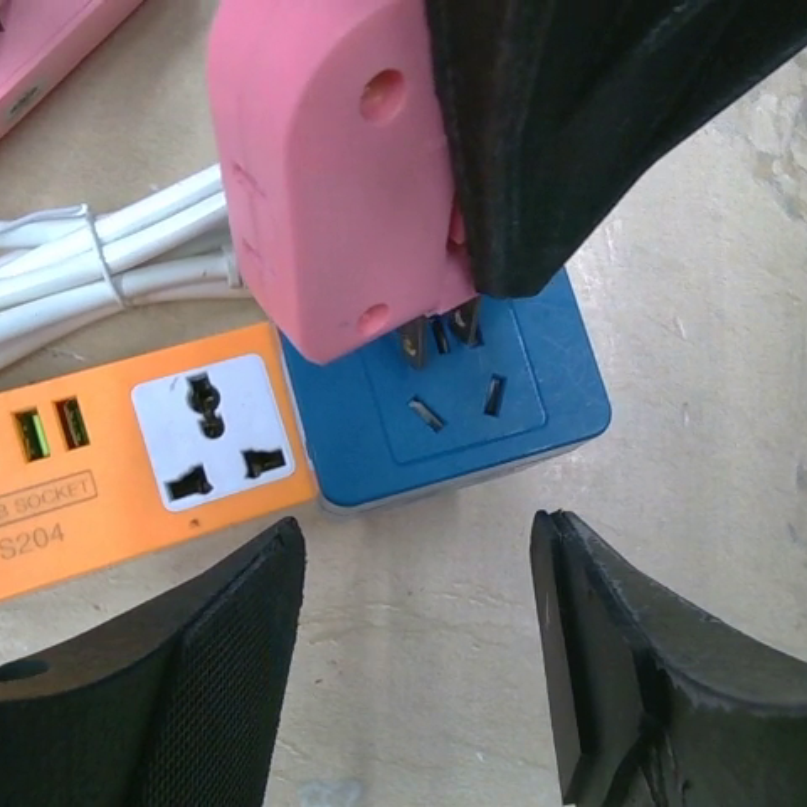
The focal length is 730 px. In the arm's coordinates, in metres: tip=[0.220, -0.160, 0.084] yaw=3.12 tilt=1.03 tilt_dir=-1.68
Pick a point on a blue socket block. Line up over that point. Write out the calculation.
Blue socket block: at (411, 436)
Where the gripper would land: (401, 532)
Error right in the picture ~ -0.005 m
Error up in the picture ~ 0.017 m
Picture right, in the arm's axes = (cos(yaw), sin(yaw)) = (cos(3.12), sin(3.12)) = (-1.000, 0.022)
Picture up, in the arm's axes = (-sin(yaw), cos(yaw)) = (-0.022, -1.000)
Move = error right * picture right + error up * picture up = -0.005 * (-1.000, 0.022) + 0.017 * (-0.022, -1.000) = (0.005, -0.017) m
New position = tip + move = (0.220, -0.160) + (0.005, -0.017) = (0.225, -0.177) m
Distance to move = sqrt(0.005**2 + (-0.017)**2) = 0.018 m
Already lined up (within 0.02 m)? 0.018 < 0.02, so yes
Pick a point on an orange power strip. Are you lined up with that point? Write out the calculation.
Orange power strip: at (34, 483)
Where the gripper would land: (401, 532)
Error right in the picture ~ -0.092 m
Error up in the picture ~ 0.011 m
Picture right, in the arm's axes = (cos(yaw), sin(yaw)) = (cos(3.12), sin(3.12)) = (-1.000, 0.022)
Picture up, in the arm's axes = (-sin(yaw), cos(yaw)) = (-0.022, -1.000)
Move = error right * picture right + error up * picture up = -0.092 * (-1.000, 0.022) + 0.011 * (-0.022, -1.000) = (0.092, -0.013) m
New position = tip + move = (0.220, -0.160) + (0.092, -0.013) = (0.312, -0.173) m
Distance to move = sqrt(0.092**2 + (-0.013)**2) = 0.093 m
Lined up (within 0.02 m)? 0.093 >= 0.02, so no
